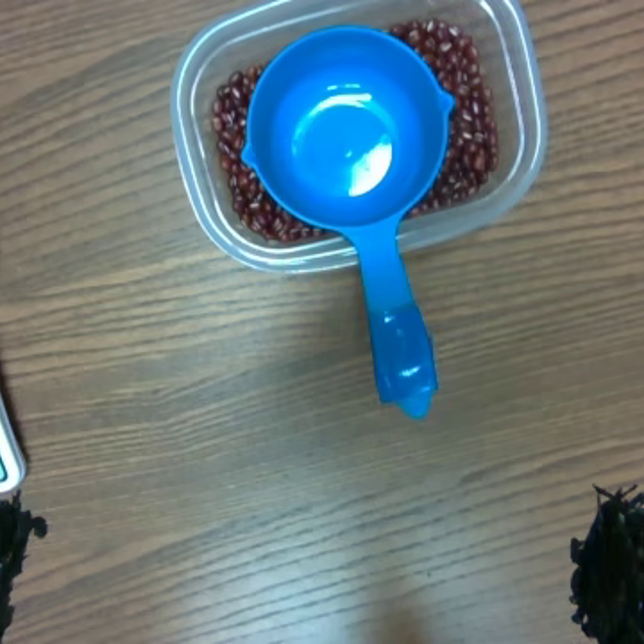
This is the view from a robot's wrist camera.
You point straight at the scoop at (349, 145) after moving 2 cm right and 3 cm up.
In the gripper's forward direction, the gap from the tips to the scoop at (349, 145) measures 23 cm.
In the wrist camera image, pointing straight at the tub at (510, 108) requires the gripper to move up.
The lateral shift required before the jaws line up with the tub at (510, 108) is 9 cm right.
